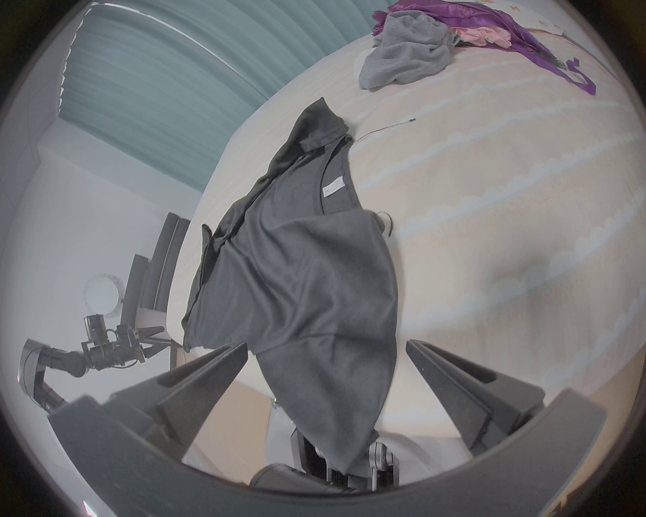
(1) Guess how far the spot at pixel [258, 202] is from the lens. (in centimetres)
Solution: Around 32.4 centimetres.
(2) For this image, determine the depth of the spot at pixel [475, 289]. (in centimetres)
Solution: It's 10.4 centimetres away.
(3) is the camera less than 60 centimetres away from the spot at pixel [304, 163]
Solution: Yes.
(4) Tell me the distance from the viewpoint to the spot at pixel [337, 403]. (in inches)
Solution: Maybe 4.9 inches.
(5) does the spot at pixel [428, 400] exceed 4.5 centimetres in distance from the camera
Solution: Yes.
